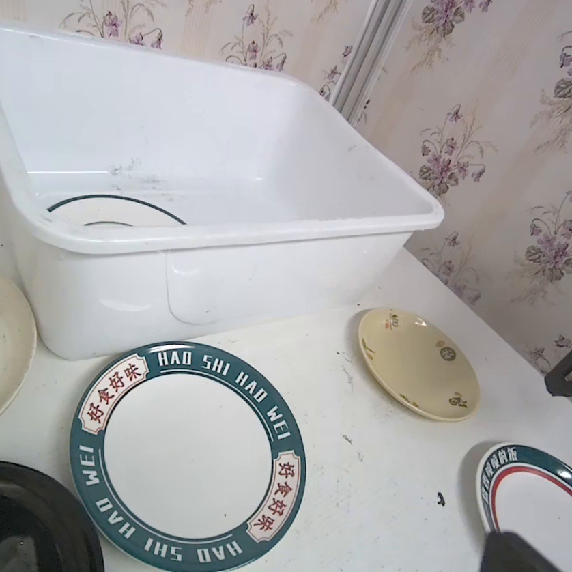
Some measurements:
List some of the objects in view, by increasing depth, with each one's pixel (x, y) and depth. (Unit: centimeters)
white plate with black rim: [93, 209]; 50.0 cm
beige oval plate: [413, 360]; 54.0 cm

